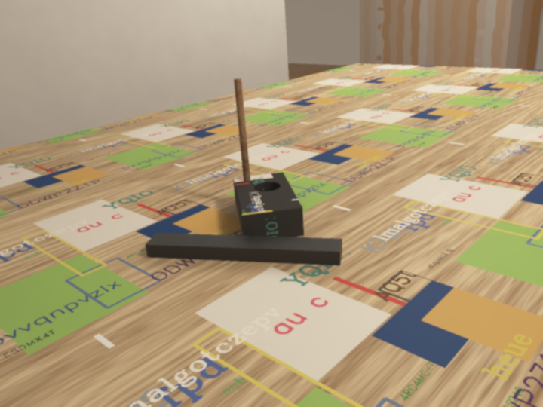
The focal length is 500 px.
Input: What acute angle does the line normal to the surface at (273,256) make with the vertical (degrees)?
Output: ~90°
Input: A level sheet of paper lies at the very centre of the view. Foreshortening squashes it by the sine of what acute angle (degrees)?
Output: ~22°
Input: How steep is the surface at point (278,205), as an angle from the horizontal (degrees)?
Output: ~1°
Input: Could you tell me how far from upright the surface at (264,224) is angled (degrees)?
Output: ~0°
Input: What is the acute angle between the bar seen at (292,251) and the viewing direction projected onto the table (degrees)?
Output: ~76°
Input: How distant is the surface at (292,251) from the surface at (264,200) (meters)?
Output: ~0.05 metres
